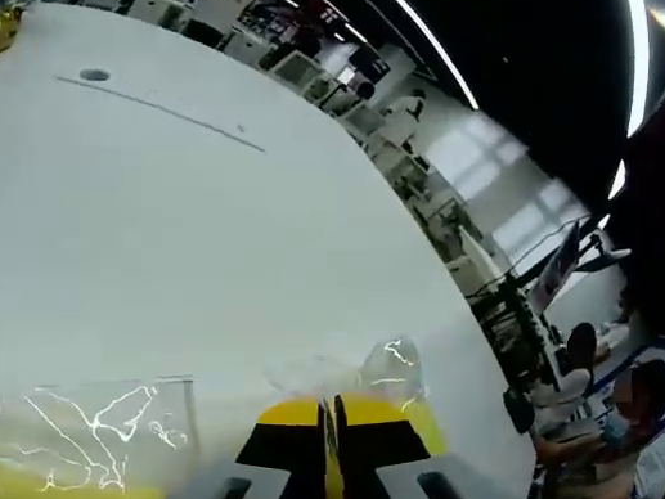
The wrapped yellow block @ x=396, y=417 and the spot at pixel x=251, y=48: which is further from the camera? Answer: the spot at pixel x=251, y=48
Which object lies further away from the lens, the spot at pixel x=452, y=254 or the spot at pixel x=383, y=233? Answer: the spot at pixel x=452, y=254
For the spot at pixel x=223, y=291 and the spot at pixel x=130, y=380, whose distance to the camera is larger? Answer: the spot at pixel x=223, y=291
quick check: the spot at pixel x=484, y=274 or the spot at pixel x=153, y=340 closer to cam? Answer: the spot at pixel x=153, y=340
